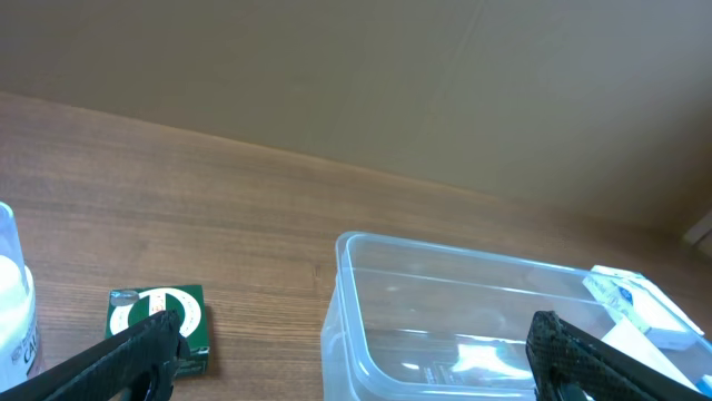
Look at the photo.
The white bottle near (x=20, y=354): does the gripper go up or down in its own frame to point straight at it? In the end effector's frame, the vertical direction toward the white bottle near (x=20, y=354) is down.
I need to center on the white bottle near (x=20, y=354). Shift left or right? To bring the tool in line with the white bottle near (x=20, y=354), nudge it left.
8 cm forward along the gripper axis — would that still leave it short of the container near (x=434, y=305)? yes
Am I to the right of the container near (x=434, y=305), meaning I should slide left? no
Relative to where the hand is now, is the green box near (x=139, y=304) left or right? The green box near (x=139, y=304) is positioned to the gripper's left.
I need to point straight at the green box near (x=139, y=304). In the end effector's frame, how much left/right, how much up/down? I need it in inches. The sideways and vertical offset from the gripper's axis to the green box near (x=139, y=304) is 6.1 in to the left and 4.2 in down.
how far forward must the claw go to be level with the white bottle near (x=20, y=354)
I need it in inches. The along-axis distance from the fingertips to the white bottle near (x=20, y=354) works out to 1.5 in.
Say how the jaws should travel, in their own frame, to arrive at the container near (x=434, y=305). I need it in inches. In the end effector's frame, the offset from the fingertips to the container near (x=434, y=305) is 2.9 in to the right, 6.5 in down and 7.5 in forward.
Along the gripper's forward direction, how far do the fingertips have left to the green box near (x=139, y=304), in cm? The approach-axis offset between the TCP and the green box near (x=139, y=304) is 12.5 cm.
